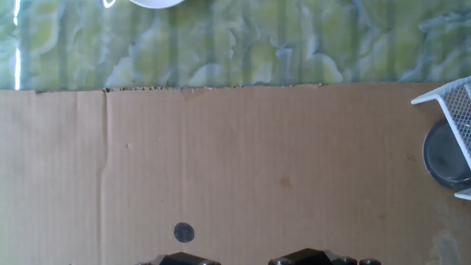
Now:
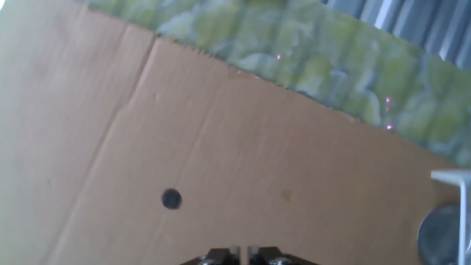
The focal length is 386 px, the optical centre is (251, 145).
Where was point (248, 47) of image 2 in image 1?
[192, 65]
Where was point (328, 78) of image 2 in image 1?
[276, 60]
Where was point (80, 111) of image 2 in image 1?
[68, 189]
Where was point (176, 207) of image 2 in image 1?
[191, 237]
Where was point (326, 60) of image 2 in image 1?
[268, 44]
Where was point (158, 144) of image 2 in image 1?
[150, 187]
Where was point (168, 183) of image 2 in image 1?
[174, 220]
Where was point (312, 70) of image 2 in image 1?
[259, 59]
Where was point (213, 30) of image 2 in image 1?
[154, 64]
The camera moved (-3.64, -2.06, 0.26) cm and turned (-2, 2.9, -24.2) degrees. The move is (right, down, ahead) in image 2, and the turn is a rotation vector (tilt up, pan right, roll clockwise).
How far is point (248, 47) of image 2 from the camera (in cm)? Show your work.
Match in image 1: (192, 65)
Lens distortion: small
With the camera's turn undone = (192, 65) rotated by (2, -2.9, 24.2) degrees = (213, 29)
Parallax in x = 213 - 248 = -35 px
Pixels from centre = 213 - 251 = -38 px
Depth = (focal length * move right - pixels from centre * move ahead) / parallax = (386 * (-3.64) - (-38) * 0.26) / (-35) = (-1405.04 - (-9.88)) / (-35) = -1395.16 / (-35) = 39.9 cm
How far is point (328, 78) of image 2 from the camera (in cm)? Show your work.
Match in image 1: (276, 60)
Lens distortion: small
With the camera's turn undone = (276, 60) rotated by (2, -2.9, 24.2) degrees = (293, 60)
Parallax in x = 293 - 328 = -35 px
Pixels from centre = 293 - 251 = 42 px
Depth = (focal length * move right - pixels from centre * move ahead) / parallax = (386 * (-3.64) - 42 * 0.26) / (-35) = (-1405.04 - 10.92) / (-35) = -1415.96 / (-35) = 40.5 cm
